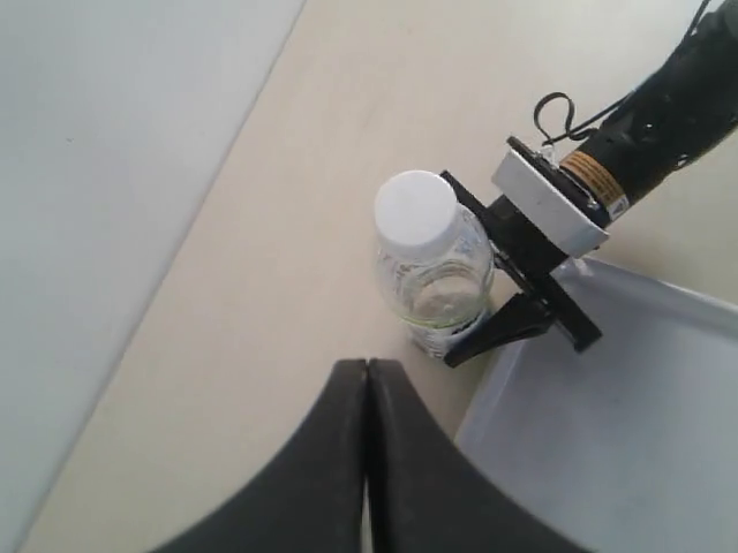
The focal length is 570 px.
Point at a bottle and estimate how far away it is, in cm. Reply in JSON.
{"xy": [443, 289], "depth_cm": 30.1}
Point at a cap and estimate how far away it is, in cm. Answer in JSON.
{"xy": [415, 216], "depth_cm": 24.6}
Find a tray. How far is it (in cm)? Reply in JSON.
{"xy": [623, 438], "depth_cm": 39.9}
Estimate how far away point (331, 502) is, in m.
0.068
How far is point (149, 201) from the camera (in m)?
0.510
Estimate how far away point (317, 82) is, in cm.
61.2
